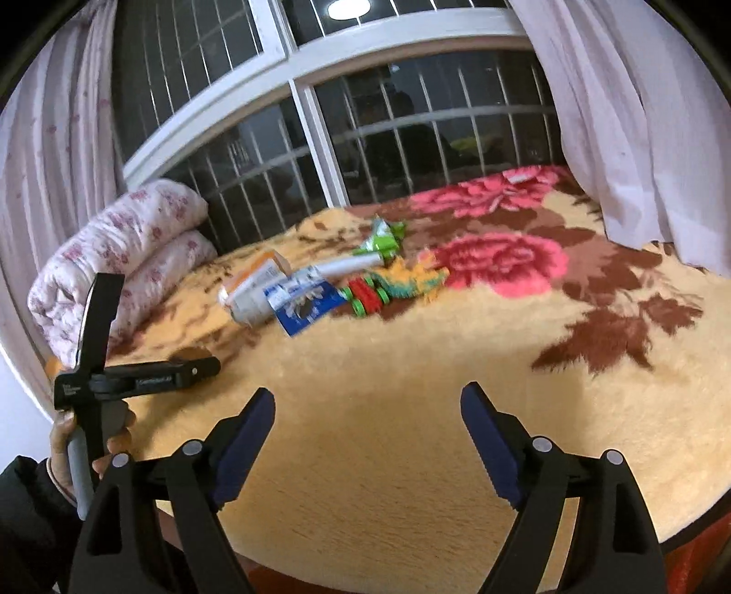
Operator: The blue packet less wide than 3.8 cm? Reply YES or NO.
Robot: NO
